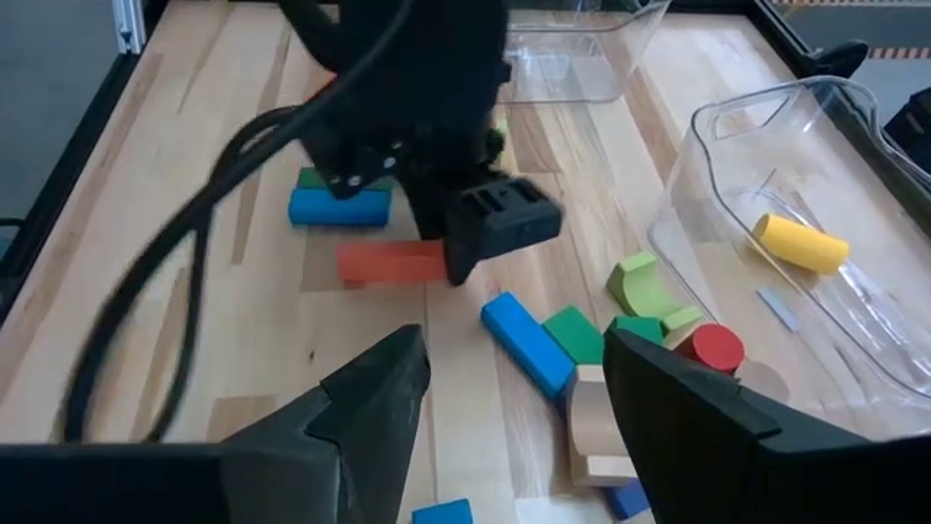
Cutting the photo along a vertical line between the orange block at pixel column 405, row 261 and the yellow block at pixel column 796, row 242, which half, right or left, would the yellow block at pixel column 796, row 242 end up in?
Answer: right
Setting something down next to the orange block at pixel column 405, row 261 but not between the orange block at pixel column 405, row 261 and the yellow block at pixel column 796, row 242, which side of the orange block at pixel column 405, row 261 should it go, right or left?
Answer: left
